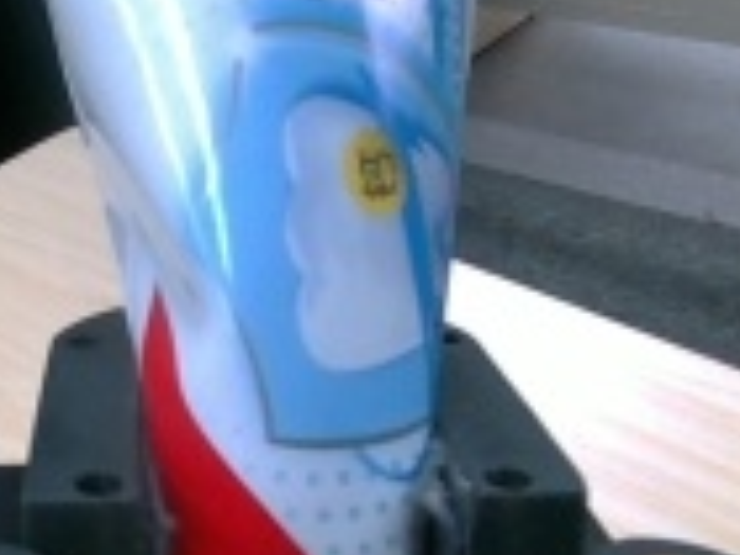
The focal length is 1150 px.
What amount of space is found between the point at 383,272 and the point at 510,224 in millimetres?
1650

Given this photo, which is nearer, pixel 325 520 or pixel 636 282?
pixel 325 520

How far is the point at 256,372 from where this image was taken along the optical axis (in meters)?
0.08

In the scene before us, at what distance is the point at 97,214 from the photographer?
0.58 metres

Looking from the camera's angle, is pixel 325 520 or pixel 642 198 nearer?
pixel 325 520

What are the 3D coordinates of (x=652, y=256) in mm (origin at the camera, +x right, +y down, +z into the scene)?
(361, -26, 1613)

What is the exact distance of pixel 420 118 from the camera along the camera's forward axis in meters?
0.08

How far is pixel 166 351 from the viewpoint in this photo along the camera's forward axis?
0.271 feet

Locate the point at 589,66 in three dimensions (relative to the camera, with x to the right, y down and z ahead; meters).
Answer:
(0.355, -0.354, 2.058)

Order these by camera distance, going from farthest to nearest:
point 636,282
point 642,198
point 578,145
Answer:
point 578,145 → point 642,198 → point 636,282

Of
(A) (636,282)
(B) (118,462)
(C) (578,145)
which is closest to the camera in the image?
(B) (118,462)

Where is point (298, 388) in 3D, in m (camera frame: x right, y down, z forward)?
(-0.005, 0.008, 0.080)

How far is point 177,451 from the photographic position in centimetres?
8.2

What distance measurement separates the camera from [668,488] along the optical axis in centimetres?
38.9

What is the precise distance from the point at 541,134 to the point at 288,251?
186.0 centimetres

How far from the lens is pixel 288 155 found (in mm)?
79

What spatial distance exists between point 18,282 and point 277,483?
0.49 metres

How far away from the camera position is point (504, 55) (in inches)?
84.62

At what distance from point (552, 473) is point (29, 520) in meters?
0.04

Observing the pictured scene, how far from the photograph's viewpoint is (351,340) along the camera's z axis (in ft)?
0.27

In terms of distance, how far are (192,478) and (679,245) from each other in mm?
1590

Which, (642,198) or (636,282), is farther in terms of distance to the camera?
(642,198)
